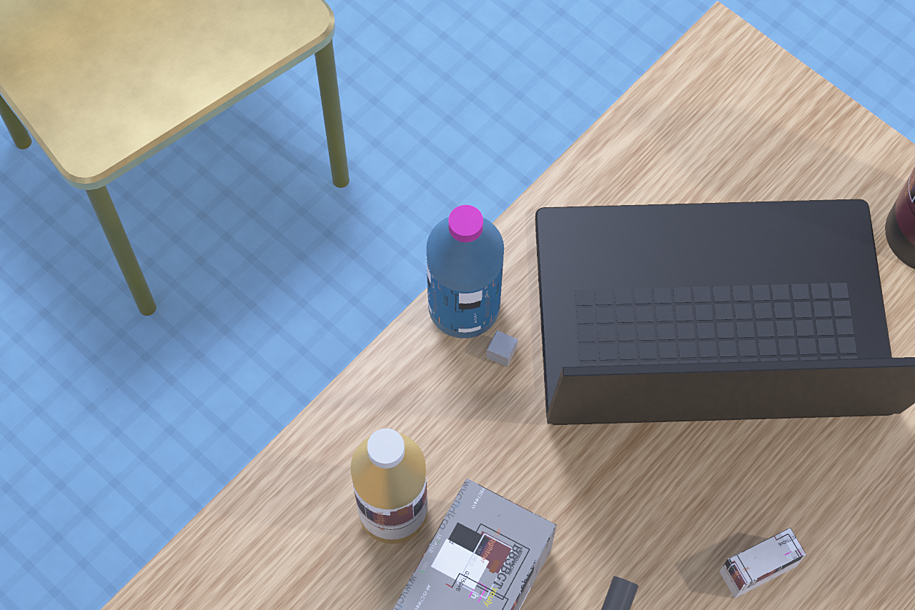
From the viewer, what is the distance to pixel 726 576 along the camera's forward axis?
143.0 centimetres

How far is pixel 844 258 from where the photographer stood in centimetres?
156.0

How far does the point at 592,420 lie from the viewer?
58.43 inches

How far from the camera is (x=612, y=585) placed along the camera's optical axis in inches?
51.21

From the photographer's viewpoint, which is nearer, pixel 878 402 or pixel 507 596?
pixel 507 596

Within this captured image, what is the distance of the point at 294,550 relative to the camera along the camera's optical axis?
4.769 ft

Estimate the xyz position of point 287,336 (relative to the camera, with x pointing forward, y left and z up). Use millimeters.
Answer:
(2540, 269, -49)

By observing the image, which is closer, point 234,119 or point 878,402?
point 878,402

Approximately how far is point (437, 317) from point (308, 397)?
1.010m

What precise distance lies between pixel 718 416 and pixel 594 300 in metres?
0.164

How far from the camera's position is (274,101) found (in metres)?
2.712

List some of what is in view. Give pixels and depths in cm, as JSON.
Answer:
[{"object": "bottle", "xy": [390, 486], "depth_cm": 132.7}]

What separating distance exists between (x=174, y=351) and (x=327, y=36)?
60.1cm

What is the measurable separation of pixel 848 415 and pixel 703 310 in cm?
16.8

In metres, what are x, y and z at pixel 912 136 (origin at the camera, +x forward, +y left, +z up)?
(2.690, -0.764, 0.284)

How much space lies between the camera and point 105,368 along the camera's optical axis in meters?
2.516

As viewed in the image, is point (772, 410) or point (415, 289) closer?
point (772, 410)

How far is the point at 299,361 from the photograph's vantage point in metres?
2.522
